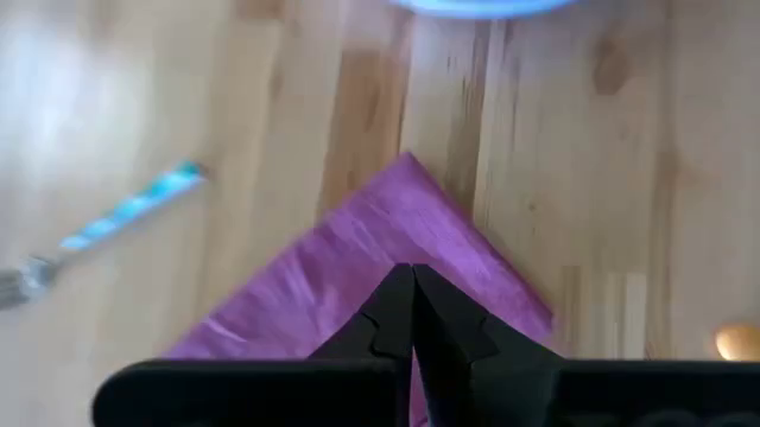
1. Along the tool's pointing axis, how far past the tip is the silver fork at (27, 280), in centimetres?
12.6cm
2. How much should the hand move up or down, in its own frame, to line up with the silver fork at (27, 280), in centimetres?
down: 7.1cm
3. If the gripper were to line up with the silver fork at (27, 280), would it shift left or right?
left
